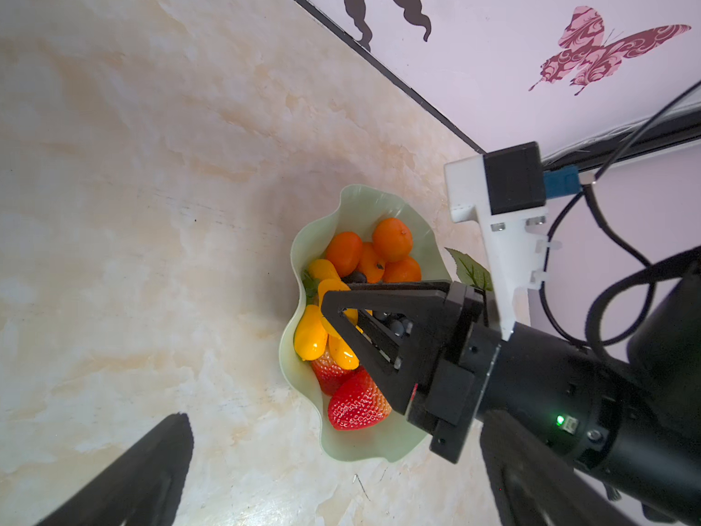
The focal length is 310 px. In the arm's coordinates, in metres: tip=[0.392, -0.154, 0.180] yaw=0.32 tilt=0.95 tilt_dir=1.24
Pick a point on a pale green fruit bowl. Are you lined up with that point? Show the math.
Pale green fruit bowl: at (365, 447)
Spot straight below the gripper: (178, 379)
Offset right in the image ≈ 0.127 m
Offset up in the image ≈ -0.053 m
Image right, in the arm's axes = (cos(yaw), sin(yaw)) = (cos(0.32), sin(0.32)) = (0.949, 0.315)
Image up, in the arm's axes = (-sin(yaw), cos(yaw)) = (-0.315, 0.949)
Move = offset right · image right + offset up · image up = 0.127 · (0.949, 0.315) + (-0.053) · (-0.315, 0.949) = (0.137, -0.010) m
New position = tip + move = (0.392, -0.154) + (0.137, -0.010) = (0.529, -0.164) m
Distance to move = √(0.137² + (-0.010)²) = 0.137 m
Lined up (within 0.02 m)? 0.137 ≥ 0.02, so no
